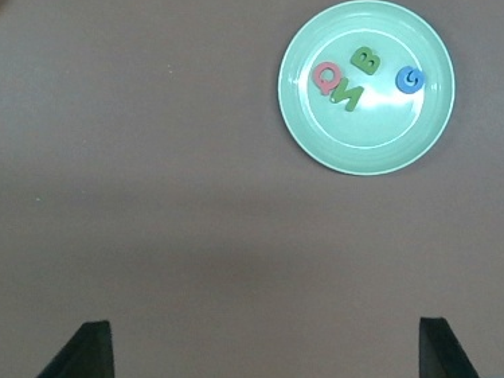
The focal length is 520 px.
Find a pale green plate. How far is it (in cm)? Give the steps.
Position in the image: (378, 143)
Endpoints: (277, 88), (454, 88)
Apparent size = 454 - 277 = 177 px
Physical size: about 19.9 cm
Distance from the camera = focal length * physical size / apparent size = 520 * 19.9 / 177 = 58.5 cm
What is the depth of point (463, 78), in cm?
60.0
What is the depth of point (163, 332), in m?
0.626
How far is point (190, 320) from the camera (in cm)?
62.3
